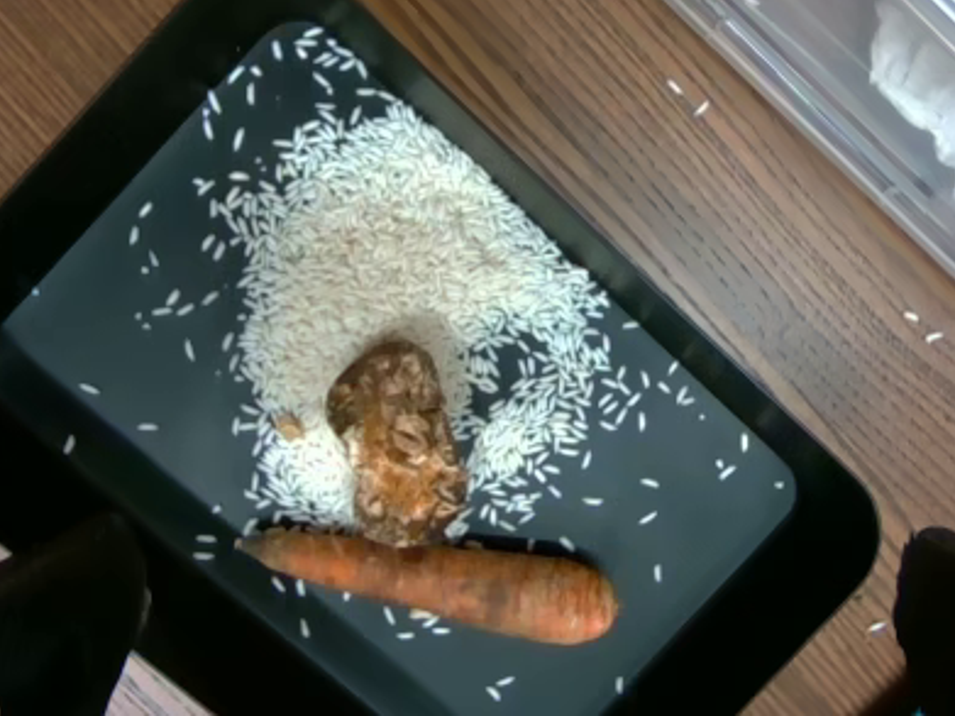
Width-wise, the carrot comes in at two centimetres.
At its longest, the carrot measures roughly twelve centimetres.
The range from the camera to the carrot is twenty-six centimetres.
